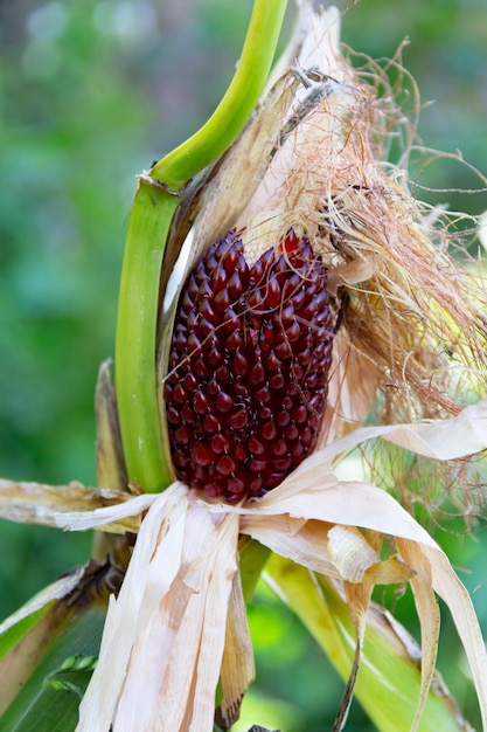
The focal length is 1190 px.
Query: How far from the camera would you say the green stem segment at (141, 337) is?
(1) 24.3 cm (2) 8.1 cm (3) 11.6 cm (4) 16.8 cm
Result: 1
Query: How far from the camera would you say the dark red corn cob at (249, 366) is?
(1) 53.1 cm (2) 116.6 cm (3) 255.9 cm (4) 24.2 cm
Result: 4
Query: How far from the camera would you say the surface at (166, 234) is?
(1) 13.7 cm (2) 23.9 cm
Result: 2
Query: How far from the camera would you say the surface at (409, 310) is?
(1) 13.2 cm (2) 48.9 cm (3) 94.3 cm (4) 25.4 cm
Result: 4
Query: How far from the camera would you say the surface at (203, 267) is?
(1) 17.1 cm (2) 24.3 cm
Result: 2
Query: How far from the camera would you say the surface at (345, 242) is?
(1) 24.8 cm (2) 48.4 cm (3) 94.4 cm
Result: 1
